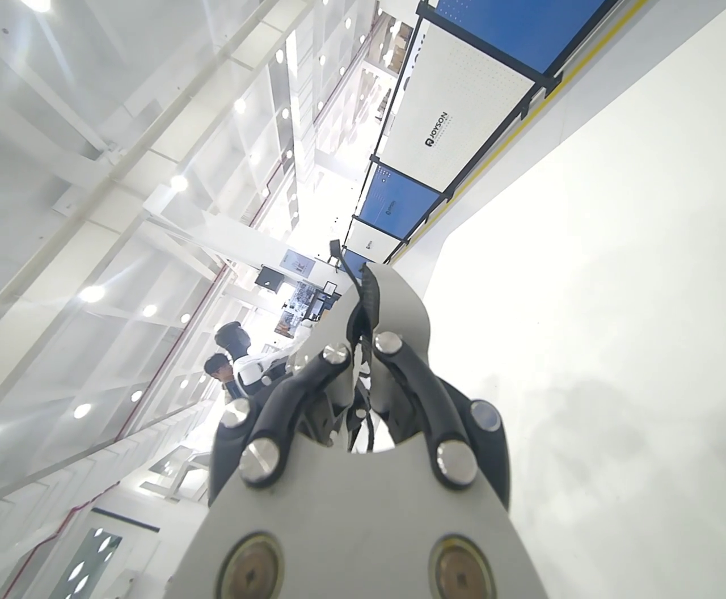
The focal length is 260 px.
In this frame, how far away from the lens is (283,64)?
396.1 cm

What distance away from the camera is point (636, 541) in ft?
0.49

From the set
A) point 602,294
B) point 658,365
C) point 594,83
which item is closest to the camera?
point 658,365

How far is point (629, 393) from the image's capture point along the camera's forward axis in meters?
0.18

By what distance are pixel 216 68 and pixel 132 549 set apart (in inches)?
267.65

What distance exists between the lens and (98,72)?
7.597 feet

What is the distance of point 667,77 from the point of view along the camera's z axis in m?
0.27

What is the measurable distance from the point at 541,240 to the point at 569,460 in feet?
0.83

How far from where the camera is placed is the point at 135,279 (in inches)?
134.17

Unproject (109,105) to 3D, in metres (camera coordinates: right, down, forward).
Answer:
(-2.695, -1.743, 2.498)

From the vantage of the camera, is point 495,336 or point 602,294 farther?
point 495,336

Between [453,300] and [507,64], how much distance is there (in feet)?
7.05

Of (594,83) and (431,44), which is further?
(431,44)

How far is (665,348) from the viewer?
177 millimetres

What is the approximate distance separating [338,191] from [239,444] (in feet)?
19.30

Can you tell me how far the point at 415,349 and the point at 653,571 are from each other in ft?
0.66

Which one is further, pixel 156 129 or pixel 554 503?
pixel 156 129

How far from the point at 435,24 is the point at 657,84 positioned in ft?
6.92

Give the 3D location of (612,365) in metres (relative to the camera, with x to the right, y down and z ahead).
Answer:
(0.186, 0.068, 0.203)

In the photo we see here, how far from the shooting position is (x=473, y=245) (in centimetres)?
53.7

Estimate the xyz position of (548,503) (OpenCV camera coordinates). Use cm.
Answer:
(13.5, 18.0, 20.5)

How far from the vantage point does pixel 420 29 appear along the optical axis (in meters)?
1.78

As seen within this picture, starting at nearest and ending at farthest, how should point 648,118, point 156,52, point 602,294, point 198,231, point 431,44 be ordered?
1. point 602,294
2. point 648,118
3. point 431,44
4. point 156,52
5. point 198,231
